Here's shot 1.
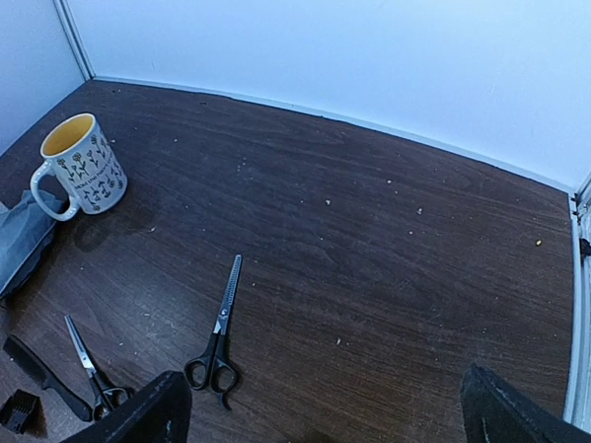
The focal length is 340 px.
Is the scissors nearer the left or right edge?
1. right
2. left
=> 2.
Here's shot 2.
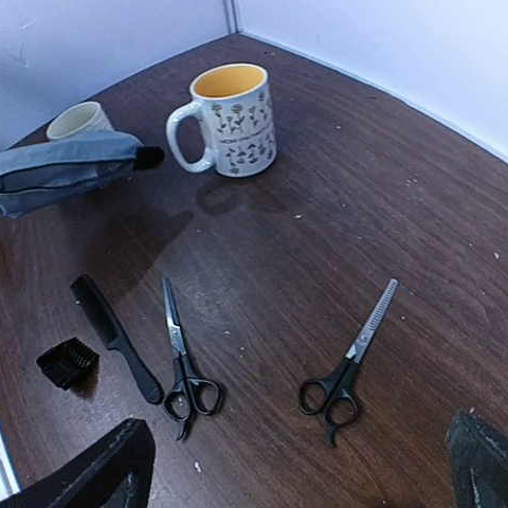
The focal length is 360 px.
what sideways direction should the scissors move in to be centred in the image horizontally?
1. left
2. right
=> 1.
